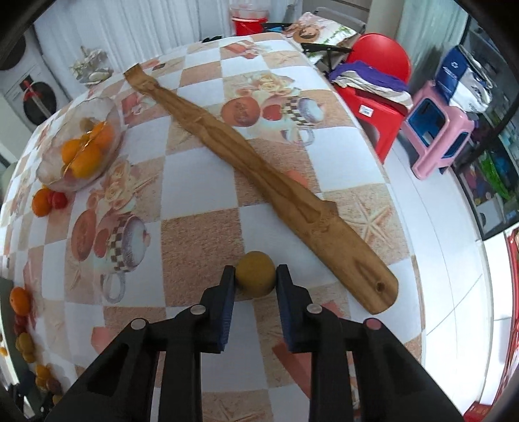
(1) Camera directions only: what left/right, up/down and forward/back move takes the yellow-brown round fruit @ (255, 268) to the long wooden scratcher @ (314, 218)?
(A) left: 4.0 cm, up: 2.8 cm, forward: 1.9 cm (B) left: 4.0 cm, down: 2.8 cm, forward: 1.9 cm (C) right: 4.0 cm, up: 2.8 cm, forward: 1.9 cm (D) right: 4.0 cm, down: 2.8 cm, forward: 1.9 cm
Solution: C
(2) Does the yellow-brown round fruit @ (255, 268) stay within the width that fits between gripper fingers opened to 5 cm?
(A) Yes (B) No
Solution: A
